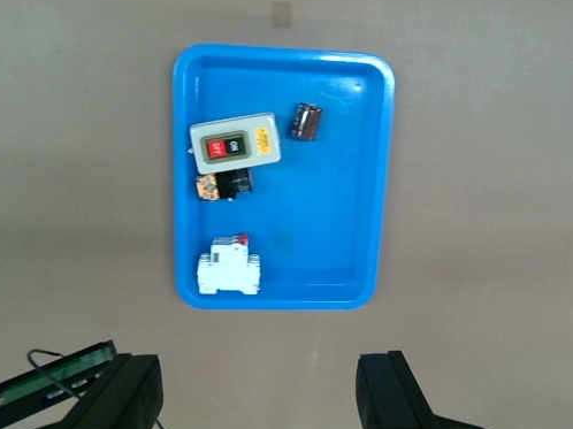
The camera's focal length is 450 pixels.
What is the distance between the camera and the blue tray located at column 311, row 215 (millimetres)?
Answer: 601 millimetres
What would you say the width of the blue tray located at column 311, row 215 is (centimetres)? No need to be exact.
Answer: 26 centimetres
